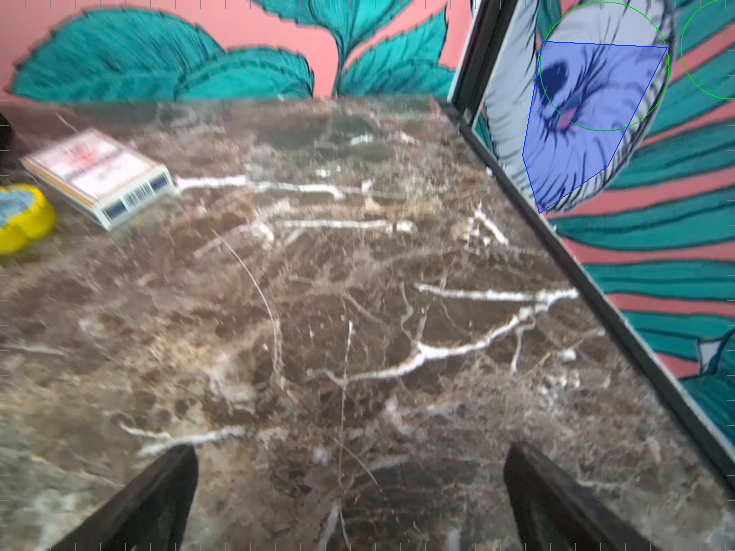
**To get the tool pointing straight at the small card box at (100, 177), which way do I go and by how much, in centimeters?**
left 18.6cm, then up 5.1cm

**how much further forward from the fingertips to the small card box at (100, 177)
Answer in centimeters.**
17.6cm

